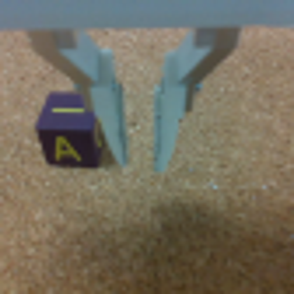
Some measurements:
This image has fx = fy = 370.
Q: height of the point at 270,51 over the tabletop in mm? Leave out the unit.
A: 0
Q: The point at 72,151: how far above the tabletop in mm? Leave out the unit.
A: 17
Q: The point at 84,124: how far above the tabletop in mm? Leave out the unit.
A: 36
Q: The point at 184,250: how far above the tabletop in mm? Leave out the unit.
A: 0
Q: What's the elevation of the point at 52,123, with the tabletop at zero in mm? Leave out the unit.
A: 35
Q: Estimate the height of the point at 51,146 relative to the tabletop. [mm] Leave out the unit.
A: 20
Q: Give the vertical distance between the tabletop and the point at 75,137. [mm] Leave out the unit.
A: 29
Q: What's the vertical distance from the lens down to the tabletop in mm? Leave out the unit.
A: 192
